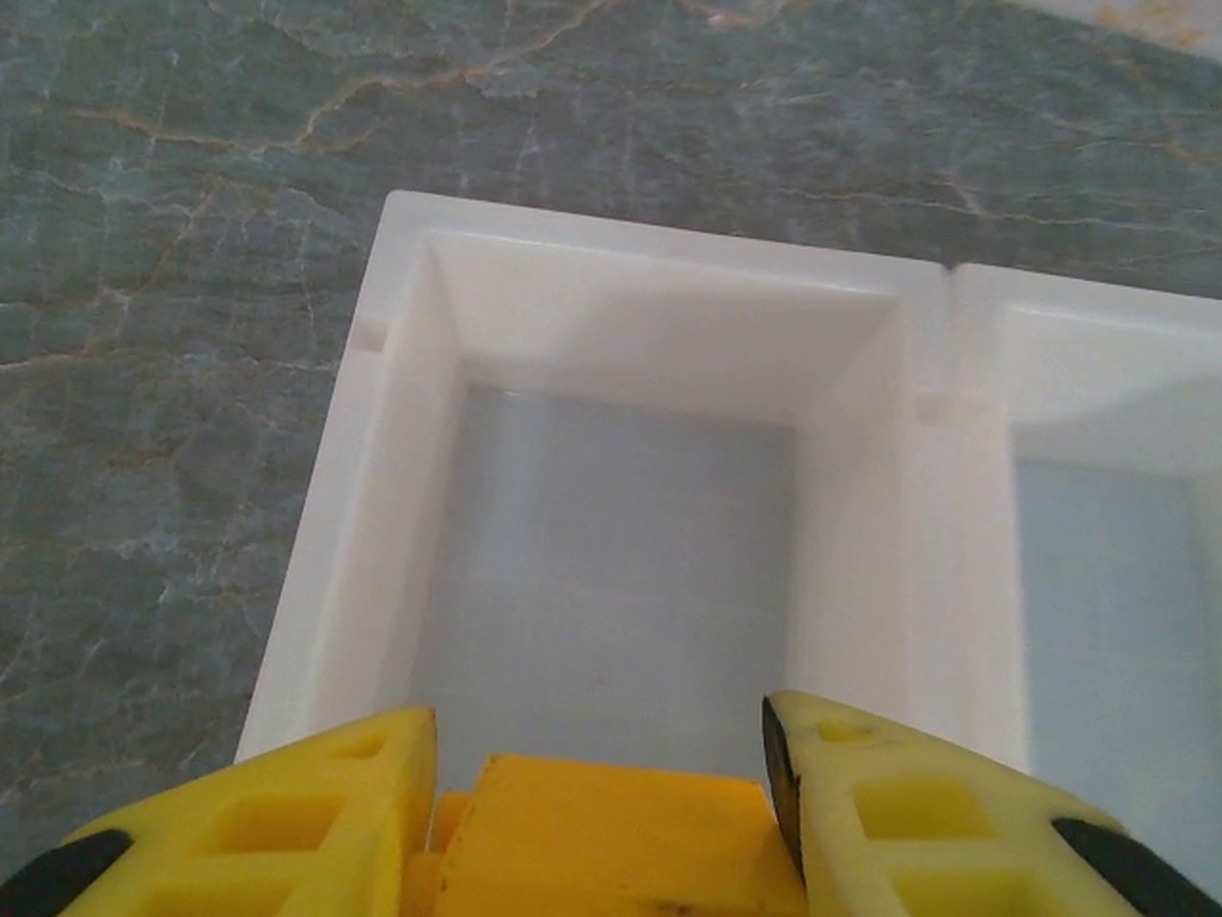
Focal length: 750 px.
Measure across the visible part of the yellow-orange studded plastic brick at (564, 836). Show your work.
Actual span ≈ 2.7 cm
Edge pixels: (447, 836), (779, 836)
Span in pixels = 779 - 447 = 332 px
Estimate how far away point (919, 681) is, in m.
0.131
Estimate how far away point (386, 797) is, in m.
0.068
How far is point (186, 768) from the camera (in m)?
0.192
